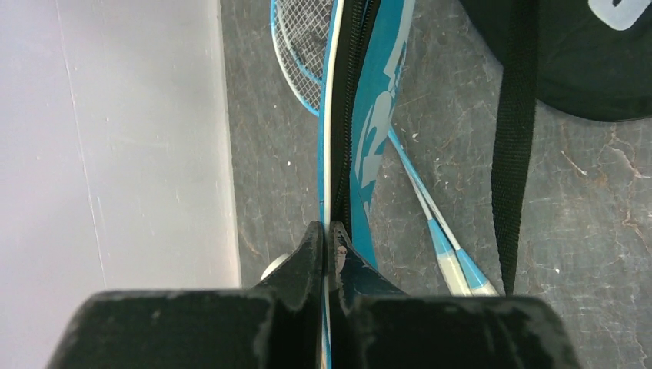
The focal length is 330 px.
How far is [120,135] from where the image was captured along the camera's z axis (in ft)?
1.682

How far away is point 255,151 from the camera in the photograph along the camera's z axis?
60.4cm

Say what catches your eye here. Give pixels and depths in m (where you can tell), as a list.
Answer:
- blue cover (373, 131): 0.174 m
- black strap (511, 154)

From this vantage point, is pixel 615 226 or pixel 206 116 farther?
pixel 206 116

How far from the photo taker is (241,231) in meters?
0.672

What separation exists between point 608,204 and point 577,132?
0.077 metres

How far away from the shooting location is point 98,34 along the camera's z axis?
0.474 metres

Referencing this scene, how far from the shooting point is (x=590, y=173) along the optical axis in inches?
13.04

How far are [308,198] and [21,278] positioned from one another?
1.328ft

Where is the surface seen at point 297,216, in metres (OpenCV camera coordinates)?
(-0.059, 0.053, 0.575)

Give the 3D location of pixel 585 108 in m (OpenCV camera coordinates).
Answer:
(0.232, -0.071, 0.301)

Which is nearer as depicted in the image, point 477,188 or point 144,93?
point 477,188

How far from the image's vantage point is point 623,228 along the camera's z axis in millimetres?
324

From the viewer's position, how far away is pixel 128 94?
515 mm

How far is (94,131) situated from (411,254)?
49.3 cm

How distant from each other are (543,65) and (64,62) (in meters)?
0.582

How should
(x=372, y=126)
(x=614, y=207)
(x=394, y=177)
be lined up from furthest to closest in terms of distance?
(x=394, y=177) → (x=614, y=207) → (x=372, y=126)

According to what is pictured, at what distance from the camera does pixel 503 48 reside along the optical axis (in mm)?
331
